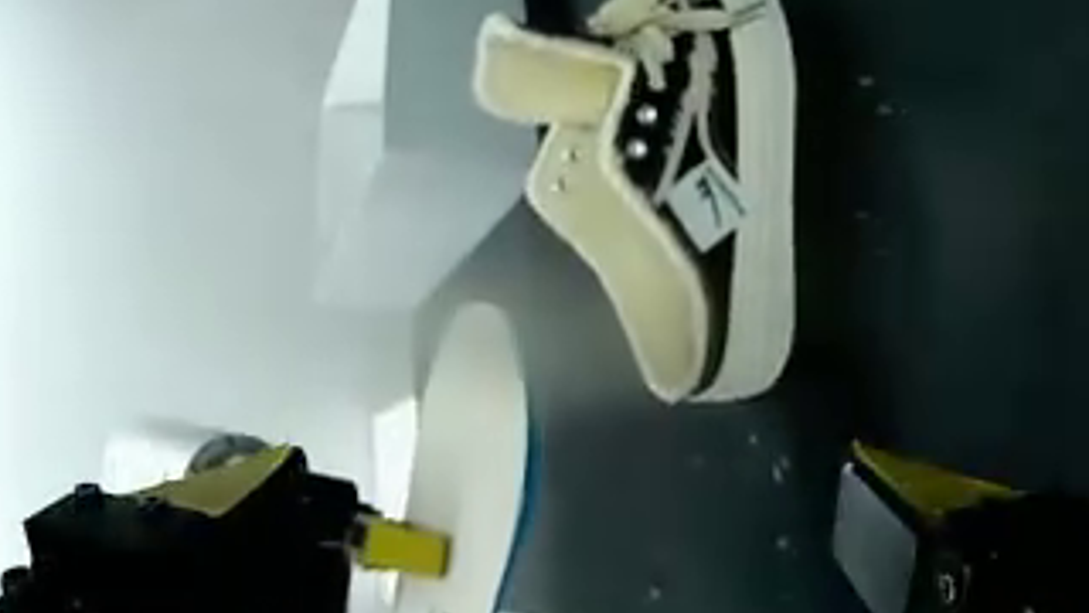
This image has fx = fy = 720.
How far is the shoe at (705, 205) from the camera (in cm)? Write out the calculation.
Actual size ≈ 19.8 cm
Endpoints: (605, 5), (784, 361)
Size in the image = √((784 − 605)² + (361 − 5)²) = 398 px
Depth = focal length × actual size / size in the image = 720 × 19.8 / 398 = 35.8 cm
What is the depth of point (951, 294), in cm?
26.2
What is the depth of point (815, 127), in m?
0.341
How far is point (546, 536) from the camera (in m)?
0.543
